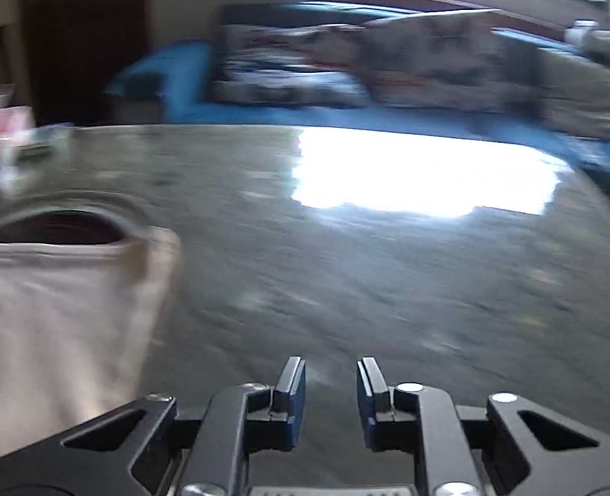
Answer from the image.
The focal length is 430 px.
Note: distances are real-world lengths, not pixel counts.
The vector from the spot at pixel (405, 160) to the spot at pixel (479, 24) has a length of 1636 millimeters.
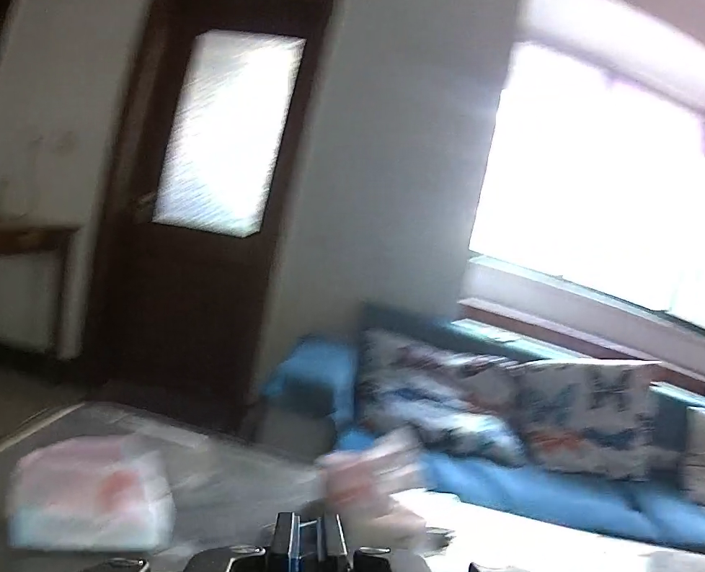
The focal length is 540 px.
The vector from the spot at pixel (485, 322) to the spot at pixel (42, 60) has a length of 2547 millimeters.
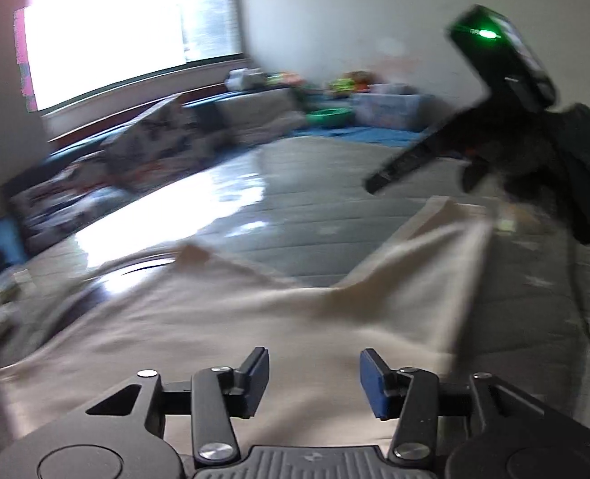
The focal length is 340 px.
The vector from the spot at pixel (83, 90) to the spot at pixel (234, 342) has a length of 2942 millimeters.
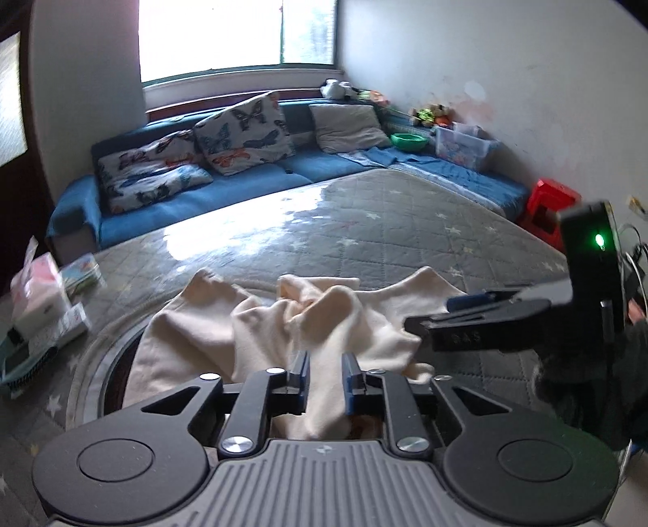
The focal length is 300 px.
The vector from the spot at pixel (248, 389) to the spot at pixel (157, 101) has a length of 2735 millimeters.
